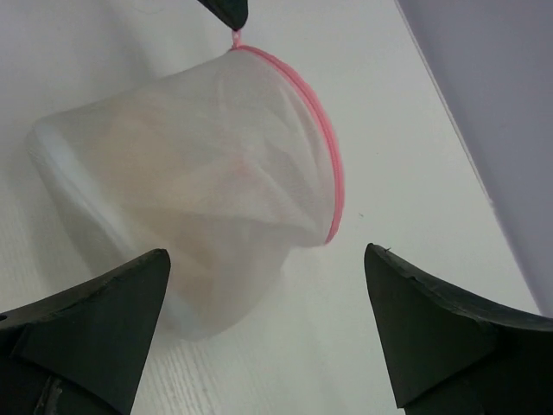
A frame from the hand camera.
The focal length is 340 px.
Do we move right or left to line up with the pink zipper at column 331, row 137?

right

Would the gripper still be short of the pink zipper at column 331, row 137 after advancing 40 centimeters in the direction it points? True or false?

false

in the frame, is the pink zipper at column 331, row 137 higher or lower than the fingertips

higher

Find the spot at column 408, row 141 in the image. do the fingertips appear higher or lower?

lower

